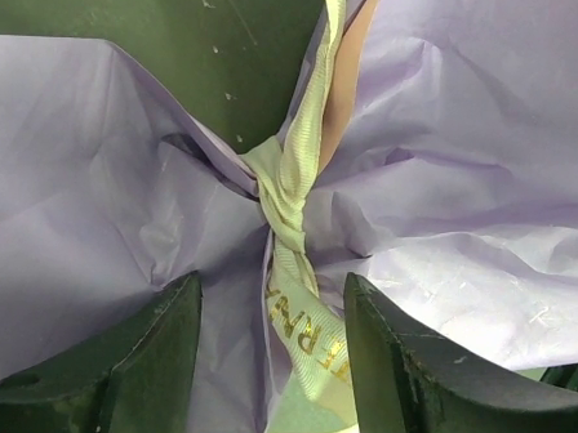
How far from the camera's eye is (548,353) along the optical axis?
0.575 ft

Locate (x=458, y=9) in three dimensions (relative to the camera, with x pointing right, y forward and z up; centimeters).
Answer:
(5.3, 16.0, 6.5)

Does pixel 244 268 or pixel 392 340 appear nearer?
pixel 392 340

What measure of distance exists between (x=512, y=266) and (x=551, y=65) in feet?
0.21

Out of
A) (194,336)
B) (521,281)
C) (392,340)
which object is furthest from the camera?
(521,281)

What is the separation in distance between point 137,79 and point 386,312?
3.36 inches

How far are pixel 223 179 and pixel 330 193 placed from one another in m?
0.03

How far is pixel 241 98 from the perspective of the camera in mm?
173

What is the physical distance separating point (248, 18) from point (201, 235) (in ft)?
0.25

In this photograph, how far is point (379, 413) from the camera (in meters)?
0.10

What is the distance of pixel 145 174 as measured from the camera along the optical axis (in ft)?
0.47

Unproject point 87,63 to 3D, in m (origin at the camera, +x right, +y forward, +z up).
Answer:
(-0.046, 0.112, 0.034)

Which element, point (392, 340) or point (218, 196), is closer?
point (392, 340)

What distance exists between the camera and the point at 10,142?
9.8 cm

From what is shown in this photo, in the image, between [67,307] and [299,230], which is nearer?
[67,307]

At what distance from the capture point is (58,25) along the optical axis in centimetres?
13.5

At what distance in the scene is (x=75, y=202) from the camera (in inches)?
4.57

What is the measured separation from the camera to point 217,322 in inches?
5.69

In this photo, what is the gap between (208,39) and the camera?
0.16m

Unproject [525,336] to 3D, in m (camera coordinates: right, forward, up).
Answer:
(0.079, 0.170, -0.040)

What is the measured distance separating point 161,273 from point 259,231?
0.03 m

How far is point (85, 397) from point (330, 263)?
0.10m

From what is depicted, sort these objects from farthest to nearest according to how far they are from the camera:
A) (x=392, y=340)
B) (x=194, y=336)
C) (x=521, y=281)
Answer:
(x=521, y=281) → (x=194, y=336) → (x=392, y=340)
